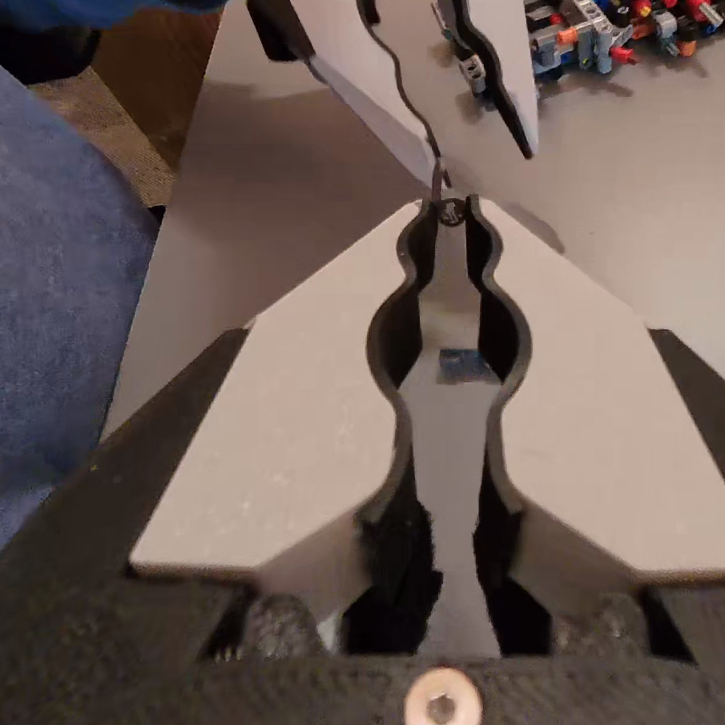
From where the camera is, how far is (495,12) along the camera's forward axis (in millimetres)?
194

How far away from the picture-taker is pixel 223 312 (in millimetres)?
302

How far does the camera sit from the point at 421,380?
0.26 metres

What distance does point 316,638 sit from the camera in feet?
0.21

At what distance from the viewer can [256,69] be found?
37.8 cm

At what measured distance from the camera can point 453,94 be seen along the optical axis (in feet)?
1.05

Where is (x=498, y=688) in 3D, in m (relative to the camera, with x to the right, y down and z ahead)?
(0.012, 0.025, 0.055)

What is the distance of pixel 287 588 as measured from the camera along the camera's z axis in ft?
0.23

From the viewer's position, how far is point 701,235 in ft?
0.80

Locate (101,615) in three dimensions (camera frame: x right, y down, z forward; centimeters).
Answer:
(-2.3, 2.2, 6.7)

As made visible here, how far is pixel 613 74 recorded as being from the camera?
0.29 meters
